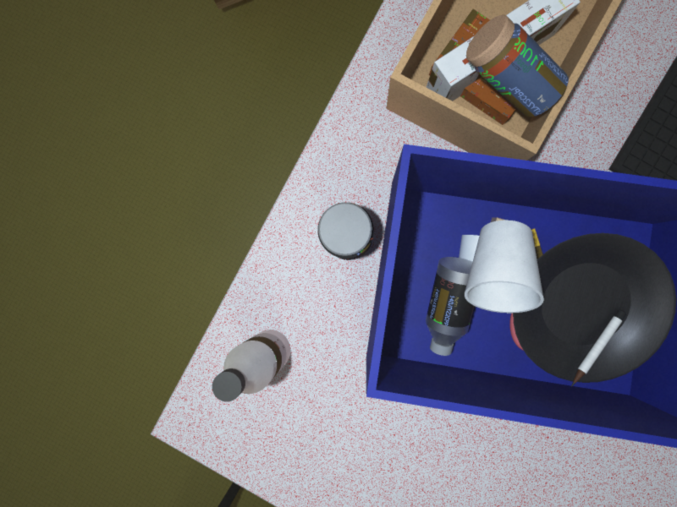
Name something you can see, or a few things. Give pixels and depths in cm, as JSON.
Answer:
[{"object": "pen", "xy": [599, 345], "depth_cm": 55.7}, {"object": "cup", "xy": [508, 264], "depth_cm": 49.2}, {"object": "bottle", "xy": [449, 305], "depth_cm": 63.3}, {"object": "plate", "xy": [591, 302], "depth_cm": 56.7}]

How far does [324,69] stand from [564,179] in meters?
1.311

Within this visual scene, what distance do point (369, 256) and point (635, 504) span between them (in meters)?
0.506

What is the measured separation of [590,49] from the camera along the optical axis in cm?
60.2

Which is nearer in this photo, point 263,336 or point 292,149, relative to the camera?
point 263,336

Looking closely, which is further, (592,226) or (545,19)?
(592,226)

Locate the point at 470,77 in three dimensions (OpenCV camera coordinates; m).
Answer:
(0.174, -0.231, 0.655)

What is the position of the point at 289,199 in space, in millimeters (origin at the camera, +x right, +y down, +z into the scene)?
(-72, -79, 737)

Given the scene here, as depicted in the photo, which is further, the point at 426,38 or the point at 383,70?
the point at 383,70

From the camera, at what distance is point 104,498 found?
1.671 metres

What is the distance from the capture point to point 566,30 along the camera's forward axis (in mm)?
721

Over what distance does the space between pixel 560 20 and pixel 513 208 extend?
9.97 inches

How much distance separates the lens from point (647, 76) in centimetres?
71.6

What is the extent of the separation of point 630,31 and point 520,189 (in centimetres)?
33.3

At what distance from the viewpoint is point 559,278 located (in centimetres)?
56.3

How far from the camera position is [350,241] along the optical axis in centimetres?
59.1

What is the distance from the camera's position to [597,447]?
2.302 feet

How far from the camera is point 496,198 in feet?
2.275
